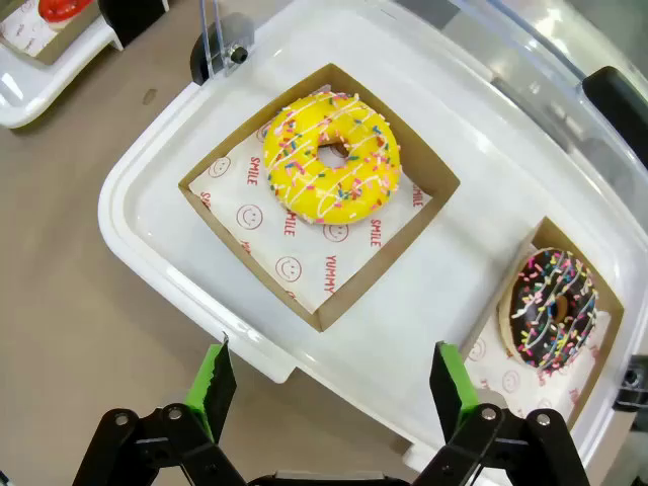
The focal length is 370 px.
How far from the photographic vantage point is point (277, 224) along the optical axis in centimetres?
24.8

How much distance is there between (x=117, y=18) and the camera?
0.230m

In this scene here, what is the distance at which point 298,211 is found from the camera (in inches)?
9.02

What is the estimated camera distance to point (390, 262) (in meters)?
0.232

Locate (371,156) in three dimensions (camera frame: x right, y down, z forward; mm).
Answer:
(30, -61, 232)

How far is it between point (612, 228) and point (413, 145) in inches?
9.60

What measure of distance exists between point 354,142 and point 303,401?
0.586 feet

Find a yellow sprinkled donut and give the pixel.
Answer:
(332, 158)

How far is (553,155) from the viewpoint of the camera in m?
0.290

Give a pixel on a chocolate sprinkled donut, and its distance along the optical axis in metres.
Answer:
(551,308), 0.228 metres

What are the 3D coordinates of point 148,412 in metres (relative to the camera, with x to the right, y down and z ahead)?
(-0.125, 0.114, 0.222)

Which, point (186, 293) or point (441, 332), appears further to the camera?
point (441, 332)

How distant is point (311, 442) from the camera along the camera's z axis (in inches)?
9.20

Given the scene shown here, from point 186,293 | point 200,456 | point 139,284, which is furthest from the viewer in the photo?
point 139,284

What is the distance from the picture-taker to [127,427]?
82 mm

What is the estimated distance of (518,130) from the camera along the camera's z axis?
0.957ft

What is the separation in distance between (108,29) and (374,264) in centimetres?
29.5

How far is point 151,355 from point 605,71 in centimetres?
28.3

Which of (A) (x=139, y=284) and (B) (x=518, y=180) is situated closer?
(A) (x=139, y=284)
